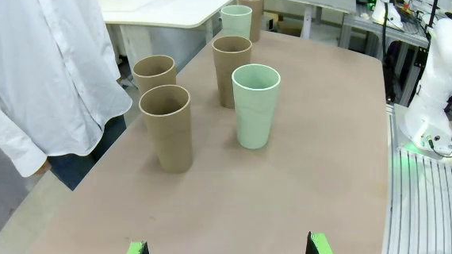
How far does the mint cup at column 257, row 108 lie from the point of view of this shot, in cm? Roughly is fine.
51 centimetres, roughly.
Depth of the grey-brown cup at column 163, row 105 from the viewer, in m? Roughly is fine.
The grey-brown cup at column 163, row 105 sits about 0.52 metres away.
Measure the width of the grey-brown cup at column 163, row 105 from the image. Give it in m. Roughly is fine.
I'd estimate 0.07 metres.
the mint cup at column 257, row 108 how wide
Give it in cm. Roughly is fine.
Around 8 centimetres across.
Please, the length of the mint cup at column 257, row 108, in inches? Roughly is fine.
7 inches end to end.
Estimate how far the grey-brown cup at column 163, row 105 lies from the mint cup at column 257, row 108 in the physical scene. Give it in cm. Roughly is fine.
Roughly 17 centimetres in a straight line.
